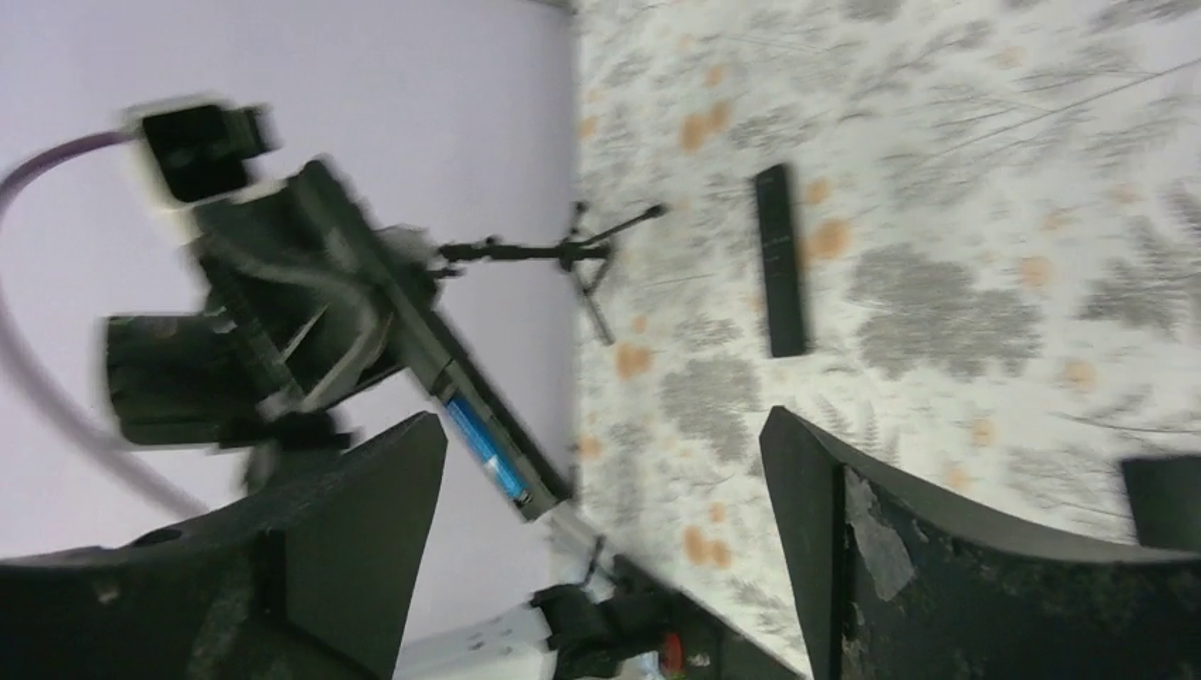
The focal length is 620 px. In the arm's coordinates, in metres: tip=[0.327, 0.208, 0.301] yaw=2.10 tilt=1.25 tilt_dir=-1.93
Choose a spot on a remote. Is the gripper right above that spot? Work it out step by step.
Remote: pixel (773, 180)
Spot straight below the gripper: (1161, 370)
Gap right in the image: about -0.245 m
Gap up in the image: about 0.135 m
Image right, in the arm's axes = (cos(yaw), sin(yaw)) = (cos(2.10), sin(2.10)) = (-0.505, 0.863)
Image up, in the arm's axes = (-sin(yaw), cos(yaw)) = (-0.863, -0.505)
Move = gap right * image right + gap up * image up = -0.245 * (-0.505, 0.863) + 0.135 * (-0.863, -0.505) = (0.007, -0.280) m
Goal = tip + move = (0.327, 0.208) + (0.007, -0.280) = (0.334, -0.072) m
Length of the move = sqrt(0.007^2 + (-0.280)^2) = 0.280 m
Lined up (within 0.02 m)? 0.280 >= 0.02, so no
